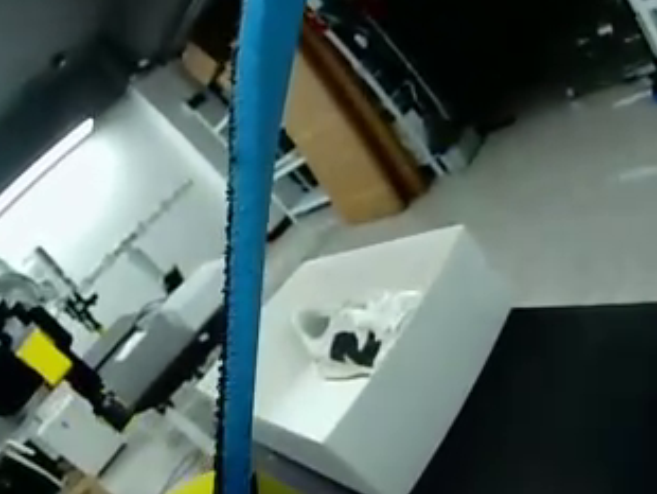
Find the depth of the surface at (81, 471). Use m.

about 3.03m

For the surface at (285, 223) and the surface at (66, 134), how much farther from the camera is the first? Use m.

about 1.26m

Would the surface at (600, 386) be more than 0.2m from the camera in this shot? True or false?

true

distance camera the surface at (193, 242)
Use m.

about 4.90m

quick q: the surface at (384, 94) under 5m from the cam? True or false?

true

How far off is the surface at (535, 268) from whoever took this picture? Use m.

about 1.88m

